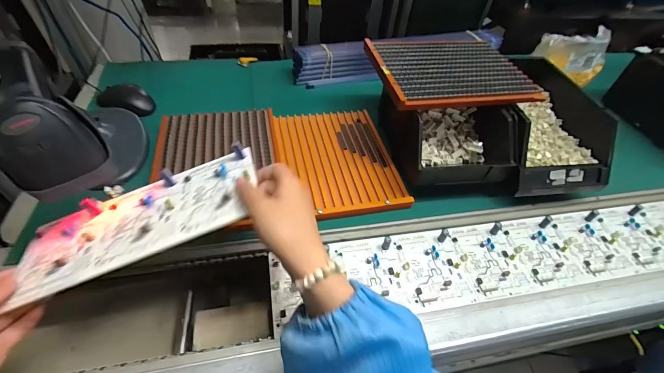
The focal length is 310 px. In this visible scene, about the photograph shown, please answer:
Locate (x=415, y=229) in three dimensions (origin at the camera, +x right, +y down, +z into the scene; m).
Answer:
(0.122, 0.063, 0.459)

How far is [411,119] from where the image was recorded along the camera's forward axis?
45.2 centimetres

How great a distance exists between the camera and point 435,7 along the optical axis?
110.9 cm

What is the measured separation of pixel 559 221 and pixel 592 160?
0.11 m

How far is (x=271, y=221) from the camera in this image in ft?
0.89

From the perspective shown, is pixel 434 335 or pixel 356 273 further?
pixel 356 273

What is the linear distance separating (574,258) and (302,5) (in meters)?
1.01

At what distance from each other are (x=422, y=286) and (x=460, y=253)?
0.08 m

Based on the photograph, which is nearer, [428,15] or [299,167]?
[299,167]

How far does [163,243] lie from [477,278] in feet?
1.24

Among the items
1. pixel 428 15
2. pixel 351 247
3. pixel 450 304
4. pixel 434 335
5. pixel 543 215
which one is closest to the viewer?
pixel 434 335

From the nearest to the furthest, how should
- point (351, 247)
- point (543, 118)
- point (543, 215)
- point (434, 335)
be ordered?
point (434, 335), point (351, 247), point (543, 215), point (543, 118)

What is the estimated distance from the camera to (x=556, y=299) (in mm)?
389

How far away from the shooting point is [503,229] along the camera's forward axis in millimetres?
471

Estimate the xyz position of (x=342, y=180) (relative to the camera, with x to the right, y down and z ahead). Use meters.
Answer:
(0.016, -0.009, 0.489)

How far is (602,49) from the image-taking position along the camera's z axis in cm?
64.0

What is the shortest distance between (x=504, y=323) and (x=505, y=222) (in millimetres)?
162

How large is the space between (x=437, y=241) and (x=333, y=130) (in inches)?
10.38

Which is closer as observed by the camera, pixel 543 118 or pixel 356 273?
pixel 356 273

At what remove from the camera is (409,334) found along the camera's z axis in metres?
0.26

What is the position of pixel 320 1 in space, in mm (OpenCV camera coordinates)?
(-38, -620, 1050)

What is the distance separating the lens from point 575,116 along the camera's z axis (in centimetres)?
52.4

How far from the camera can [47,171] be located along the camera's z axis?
28.1 cm
